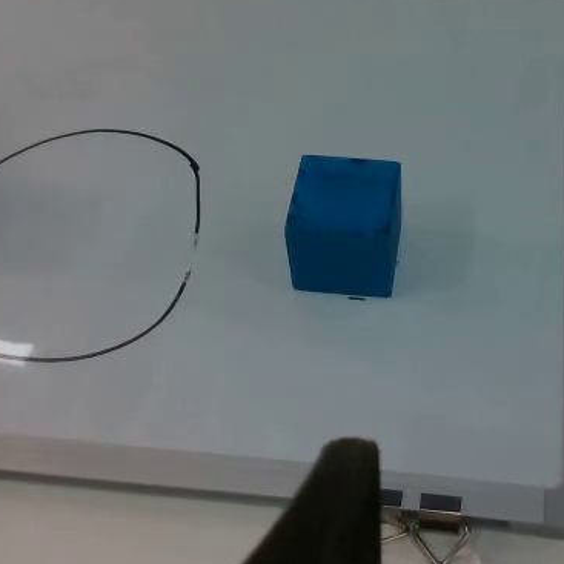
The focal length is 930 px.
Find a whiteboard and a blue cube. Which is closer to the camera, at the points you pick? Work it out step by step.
Whiteboard: at (129, 109), depth ≈ 55.7 cm
Blue cube: at (345, 214), depth ≈ 43.2 cm
Depths: 43.2 < 55.7
Closer: blue cube
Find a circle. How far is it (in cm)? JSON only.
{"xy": [63, 249], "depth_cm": 48.8}
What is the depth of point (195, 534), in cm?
39.5
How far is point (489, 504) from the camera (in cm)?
39.6
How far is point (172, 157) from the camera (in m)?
0.530
